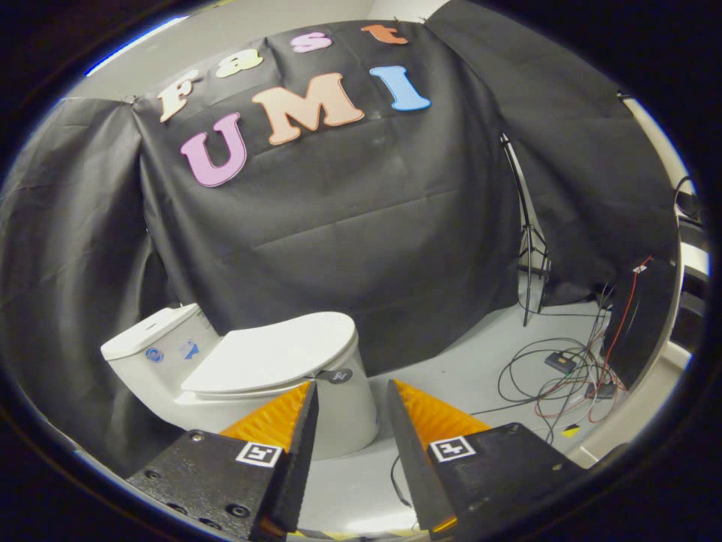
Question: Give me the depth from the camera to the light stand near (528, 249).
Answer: 857 mm

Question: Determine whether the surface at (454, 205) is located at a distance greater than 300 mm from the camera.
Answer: Yes

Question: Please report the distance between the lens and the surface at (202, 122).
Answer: 643 mm

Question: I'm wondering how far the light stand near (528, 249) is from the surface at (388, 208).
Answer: 653 mm

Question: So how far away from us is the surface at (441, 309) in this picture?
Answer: 844 mm

